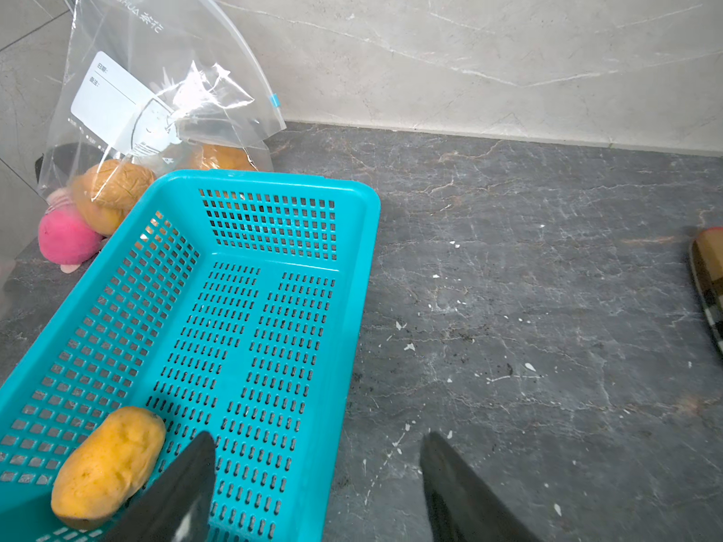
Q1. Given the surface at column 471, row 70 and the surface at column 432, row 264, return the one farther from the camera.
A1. the surface at column 471, row 70

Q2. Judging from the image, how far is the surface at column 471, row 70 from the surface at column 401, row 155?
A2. about 14.2 cm

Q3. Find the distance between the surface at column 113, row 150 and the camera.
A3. about 29.9 cm

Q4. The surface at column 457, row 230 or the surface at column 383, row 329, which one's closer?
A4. the surface at column 383, row 329

